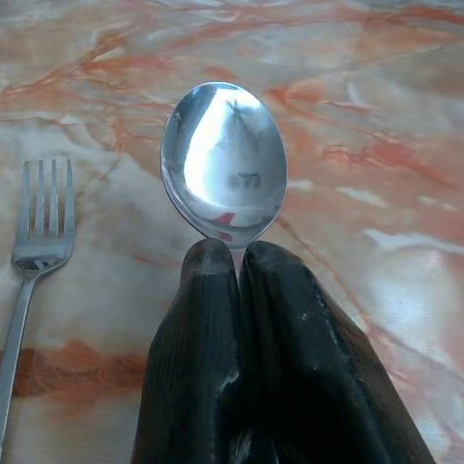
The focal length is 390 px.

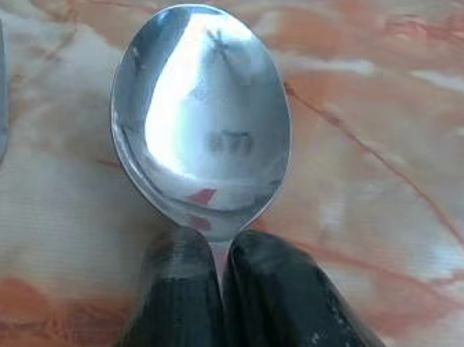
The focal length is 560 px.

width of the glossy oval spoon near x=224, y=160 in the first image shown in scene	5 centimeters
